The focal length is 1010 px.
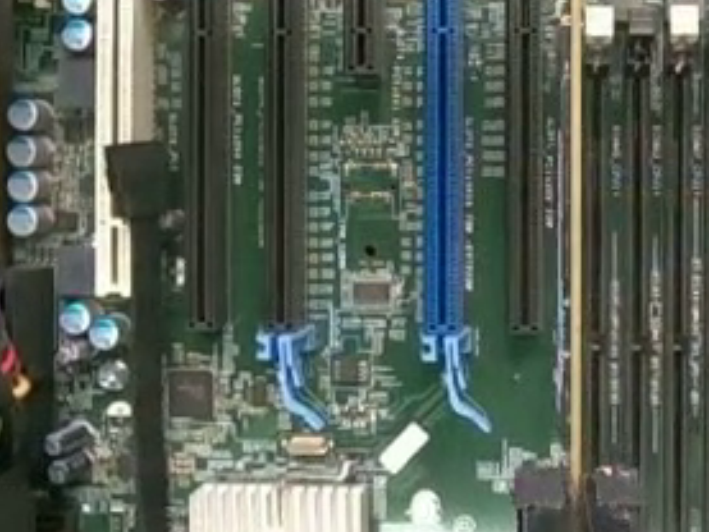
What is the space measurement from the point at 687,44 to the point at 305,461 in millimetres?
144

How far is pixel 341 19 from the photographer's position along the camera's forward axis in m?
0.260

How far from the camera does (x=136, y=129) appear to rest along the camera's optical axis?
262 mm

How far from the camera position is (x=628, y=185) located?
247mm

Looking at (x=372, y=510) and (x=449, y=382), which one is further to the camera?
(x=372, y=510)

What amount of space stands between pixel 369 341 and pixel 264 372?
0.029 m

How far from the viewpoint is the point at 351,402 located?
0.268 metres

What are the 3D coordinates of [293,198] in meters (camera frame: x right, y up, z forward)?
(-0.015, 0.018, 0.262)

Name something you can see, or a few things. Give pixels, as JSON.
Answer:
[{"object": "ram", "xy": [579, 246]}]

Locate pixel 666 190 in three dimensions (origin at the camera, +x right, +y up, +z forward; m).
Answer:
(0.078, 0.019, 0.246)

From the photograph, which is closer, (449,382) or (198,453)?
(449,382)

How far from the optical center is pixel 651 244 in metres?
0.247

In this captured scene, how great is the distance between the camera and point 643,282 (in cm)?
24.8

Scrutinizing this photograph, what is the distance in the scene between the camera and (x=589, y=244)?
0.250 meters

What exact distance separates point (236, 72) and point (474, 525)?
0.132m

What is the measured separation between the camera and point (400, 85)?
0.848 ft

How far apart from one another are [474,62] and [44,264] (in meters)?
0.125

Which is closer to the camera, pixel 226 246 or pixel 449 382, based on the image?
pixel 449 382
